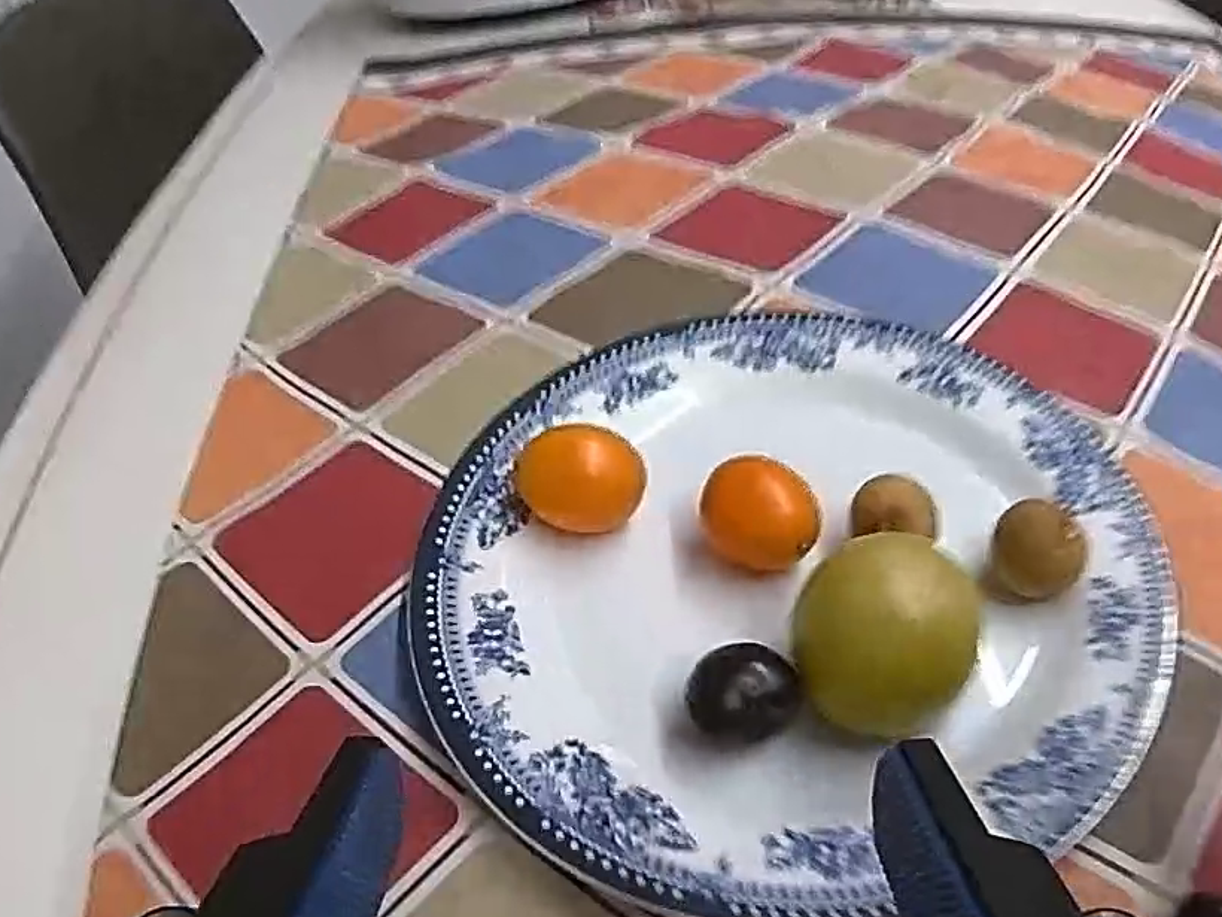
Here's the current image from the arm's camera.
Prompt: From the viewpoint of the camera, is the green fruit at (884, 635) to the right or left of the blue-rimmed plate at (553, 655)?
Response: Right.

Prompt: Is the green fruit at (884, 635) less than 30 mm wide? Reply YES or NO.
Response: NO.

